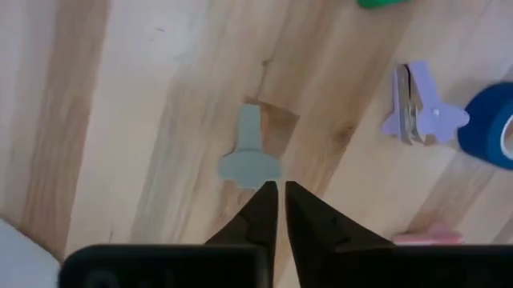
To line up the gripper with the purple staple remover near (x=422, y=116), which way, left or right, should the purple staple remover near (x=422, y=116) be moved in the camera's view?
left
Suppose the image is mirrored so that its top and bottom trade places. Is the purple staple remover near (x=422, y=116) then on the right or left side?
right
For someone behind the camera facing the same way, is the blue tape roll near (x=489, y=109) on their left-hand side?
no
